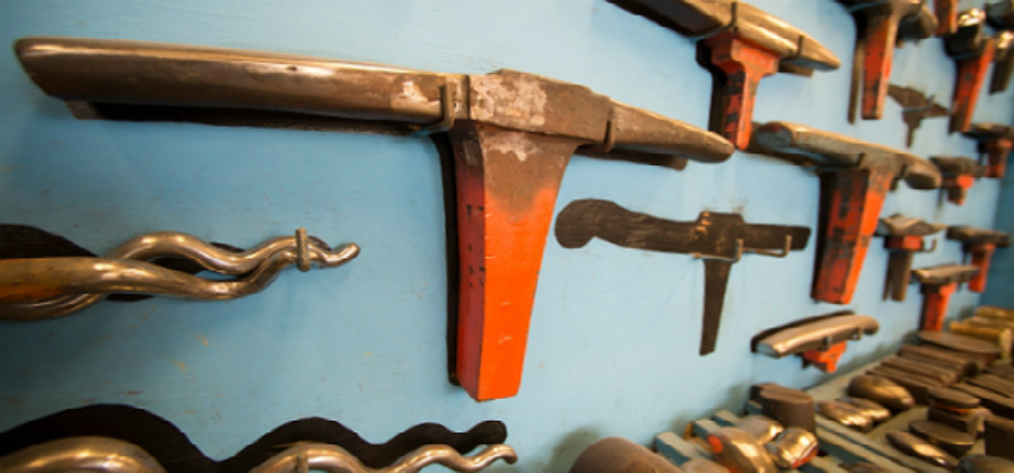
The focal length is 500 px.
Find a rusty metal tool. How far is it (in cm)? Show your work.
Location: (467, 108)
Opposite edges: (21, 43), (720, 159)
Apparent span = √((720 - 21)² + (159 - 43)²) = 709 px
True span ≈ 44.0 cm
Distance from the camera = focal length × true span / apparent span = 500 × 44.0 / 709 = 31.0 cm
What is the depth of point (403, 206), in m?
0.337
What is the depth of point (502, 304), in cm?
32.9
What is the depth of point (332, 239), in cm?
31.6
